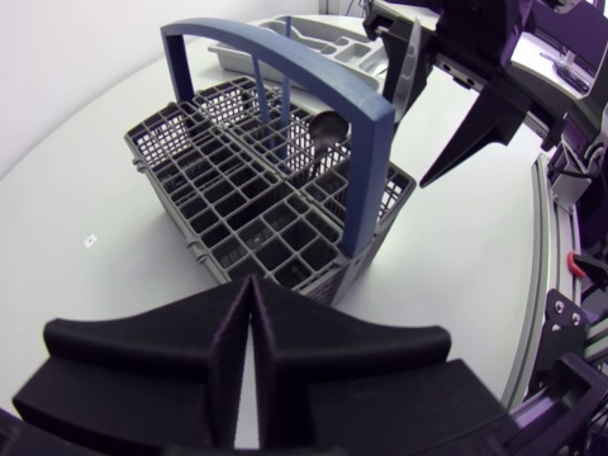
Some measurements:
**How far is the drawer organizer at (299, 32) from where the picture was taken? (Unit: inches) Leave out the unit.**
24.6

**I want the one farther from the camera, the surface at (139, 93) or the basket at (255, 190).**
surface at (139, 93)

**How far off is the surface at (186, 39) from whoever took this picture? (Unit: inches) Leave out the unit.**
25.7

